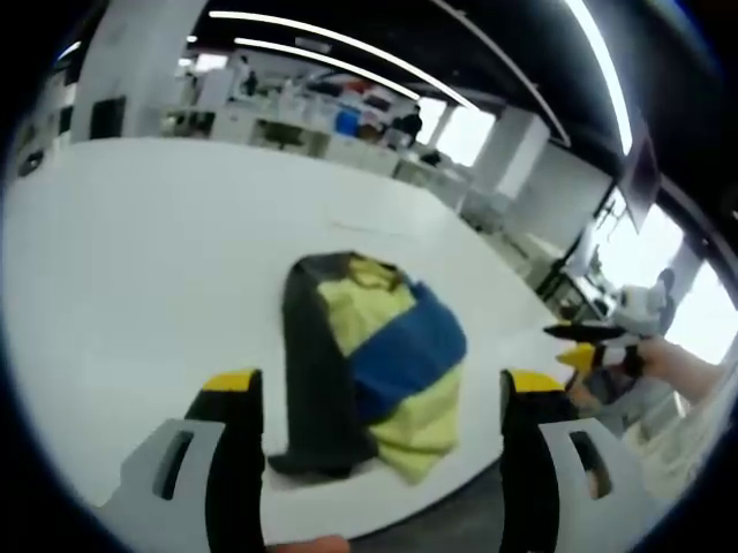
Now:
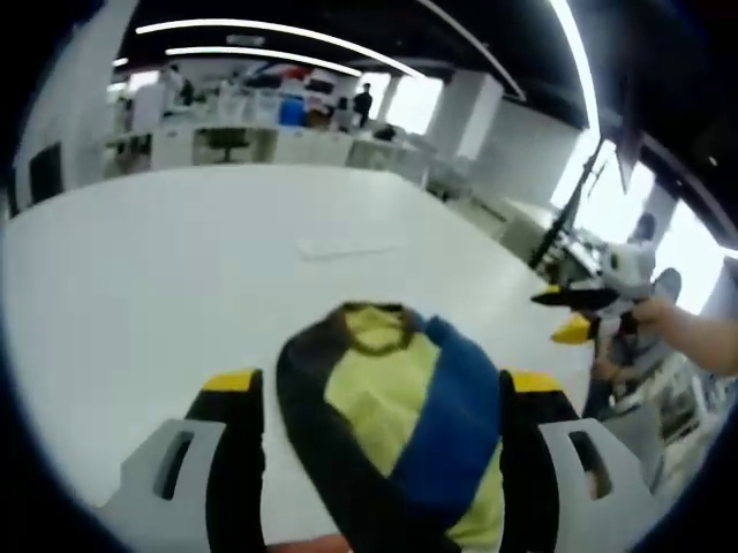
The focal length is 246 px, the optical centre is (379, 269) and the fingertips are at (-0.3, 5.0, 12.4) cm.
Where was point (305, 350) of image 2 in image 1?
[315, 264]
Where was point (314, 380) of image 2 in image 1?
[315, 281]
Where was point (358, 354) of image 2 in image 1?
[352, 282]
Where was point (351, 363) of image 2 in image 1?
[345, 285]
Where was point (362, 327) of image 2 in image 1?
[361, 270]
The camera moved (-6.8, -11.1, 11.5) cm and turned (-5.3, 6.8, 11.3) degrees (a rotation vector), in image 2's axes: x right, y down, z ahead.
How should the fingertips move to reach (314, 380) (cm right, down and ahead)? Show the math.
Match in image 1: (315, 281)
Lens distortion: too large to triangulate
Depth by eye ≈ 22.9 cm
Right of the camera ≈ -6.7 cm
Down from the camera ≈ 11.5 cm
From the fingertips = (right, down, depth) - fingertips = (-6.7, 11.5, 22.9) - (-0.3, 5.0, 12.4) = (-6.4, 6.5, 10.5) cm
Between the fingers? no
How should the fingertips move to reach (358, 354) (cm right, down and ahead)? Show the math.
Match in image 1: (352, 282)
Lens distortion: small
Without the rotation = (352, 282) rotated by (5.3, -6.8, -11.3) degrees = (323, 267)
Disparity in y = 267 - 354 = -87 px
Pixels from centre = 267 - 269 = -2 px
Depth = (focal length * move down - pixels from centre * move ahead) / disparity = (246 * (-11.1) - (-2) * 11.5) / (-87) = (-2730.6 - (-23)) / (-87) = -2707.6 / (-87) = 31.1 cm
Right of the camera ≈ -2.8 cm
Down from the camera ≈ 11.3 cm
From the fingertips = (right, down, depth) - fingertips = (-2.8, 11.3, 31.1) - (-0.3, 5.0, 12.4) = (-2.5, 6.3, 18.7) cm
Between the fingers? no
